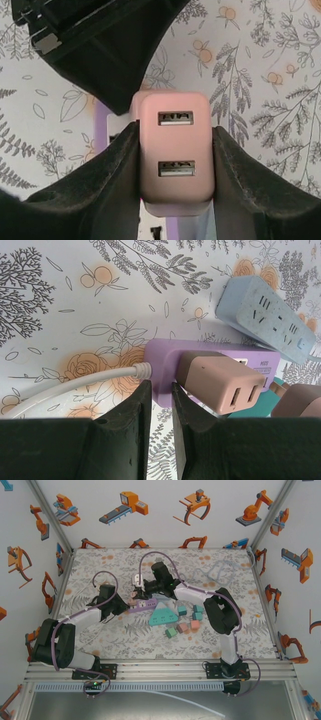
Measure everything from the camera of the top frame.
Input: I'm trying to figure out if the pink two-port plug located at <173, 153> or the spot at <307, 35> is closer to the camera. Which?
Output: pink two-port plug located at <173, 153>
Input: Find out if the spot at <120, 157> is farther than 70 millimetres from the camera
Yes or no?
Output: yes
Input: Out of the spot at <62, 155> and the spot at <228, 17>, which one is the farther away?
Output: spot at <228, 17>
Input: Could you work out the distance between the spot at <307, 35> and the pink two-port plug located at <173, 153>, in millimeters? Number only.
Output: 247
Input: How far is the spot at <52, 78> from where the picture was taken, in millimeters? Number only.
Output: 264
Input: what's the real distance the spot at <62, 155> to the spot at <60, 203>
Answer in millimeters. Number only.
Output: 188
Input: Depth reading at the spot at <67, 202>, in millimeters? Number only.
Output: 73
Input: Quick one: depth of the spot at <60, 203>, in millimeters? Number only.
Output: 73
